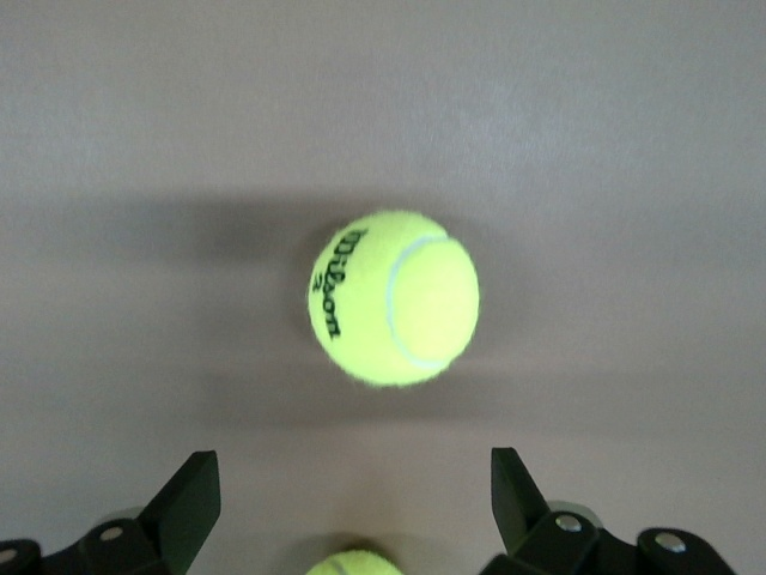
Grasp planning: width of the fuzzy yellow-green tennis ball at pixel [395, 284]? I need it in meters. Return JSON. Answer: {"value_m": 0.061}
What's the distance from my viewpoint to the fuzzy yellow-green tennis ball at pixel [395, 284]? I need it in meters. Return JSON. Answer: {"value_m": 0.154}
